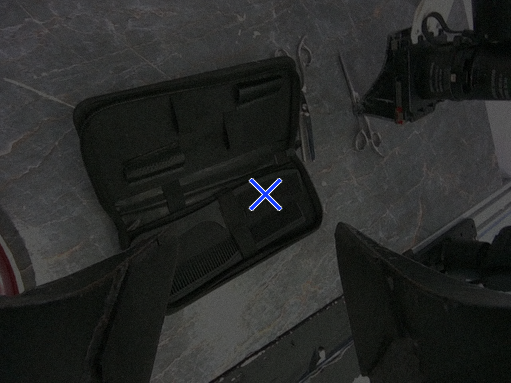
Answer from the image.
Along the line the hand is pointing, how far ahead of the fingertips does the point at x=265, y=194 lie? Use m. Approx. 0.15 m
